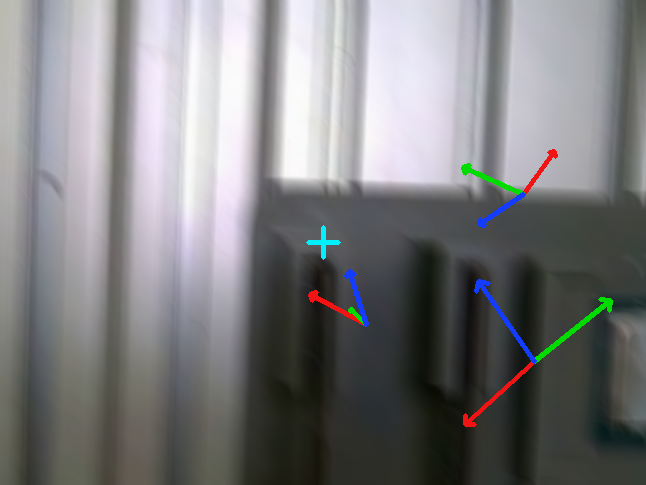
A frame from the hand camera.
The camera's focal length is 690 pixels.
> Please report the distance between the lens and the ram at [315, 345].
16.9 centimetres
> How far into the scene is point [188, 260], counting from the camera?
18.6 centimetres
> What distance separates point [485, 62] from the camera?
19.9 centimetres
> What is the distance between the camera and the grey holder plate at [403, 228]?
18.6 centimetres
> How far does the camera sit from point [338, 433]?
18.2 centimetres
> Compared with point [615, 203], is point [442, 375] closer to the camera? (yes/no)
Yes
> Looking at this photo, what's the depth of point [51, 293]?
18.2 centimetres
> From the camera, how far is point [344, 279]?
16.6 centimetres
